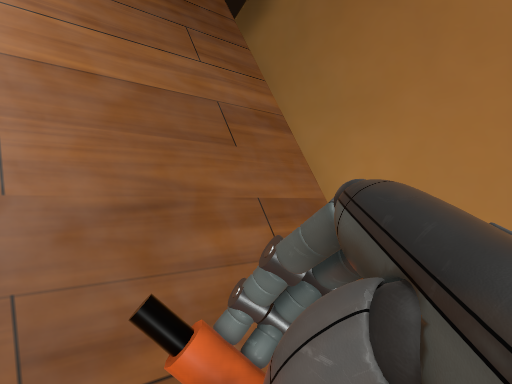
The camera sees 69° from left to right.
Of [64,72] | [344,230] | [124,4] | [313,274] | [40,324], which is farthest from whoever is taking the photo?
[124,4]

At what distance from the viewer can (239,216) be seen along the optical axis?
1.562ft

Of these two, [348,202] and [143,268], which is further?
[143,268]

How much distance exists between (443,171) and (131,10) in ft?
1.968

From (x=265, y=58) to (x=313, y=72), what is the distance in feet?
0.619

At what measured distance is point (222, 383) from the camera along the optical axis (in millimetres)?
174

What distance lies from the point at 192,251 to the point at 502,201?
1.695ft

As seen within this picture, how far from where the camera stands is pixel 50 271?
309 millimetres

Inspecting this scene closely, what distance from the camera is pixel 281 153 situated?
2.026ft

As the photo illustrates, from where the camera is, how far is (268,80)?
102.9 centimetres

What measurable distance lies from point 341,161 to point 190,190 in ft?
1.588

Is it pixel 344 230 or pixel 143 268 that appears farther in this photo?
pixel 143 268

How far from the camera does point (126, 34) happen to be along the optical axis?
0.553 meters

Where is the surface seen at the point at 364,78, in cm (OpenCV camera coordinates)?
(23.3, -24.4, 80.7)

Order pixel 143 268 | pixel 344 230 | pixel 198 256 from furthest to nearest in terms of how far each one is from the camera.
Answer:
pixel 198 256 > pixel 143 268 > pixel 344 230

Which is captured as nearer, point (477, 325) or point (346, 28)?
point (477, 325)

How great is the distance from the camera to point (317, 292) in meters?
0.194

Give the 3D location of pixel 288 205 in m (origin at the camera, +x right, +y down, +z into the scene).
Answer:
(0.048, 0.020, 0.549)

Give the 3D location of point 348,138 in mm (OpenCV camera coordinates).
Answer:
(205, -119, 834)

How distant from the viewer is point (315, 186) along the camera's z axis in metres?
0.622

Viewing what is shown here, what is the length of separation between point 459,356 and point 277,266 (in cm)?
11.5

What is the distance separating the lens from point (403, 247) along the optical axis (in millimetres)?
92

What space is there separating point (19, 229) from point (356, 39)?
29.67 inches
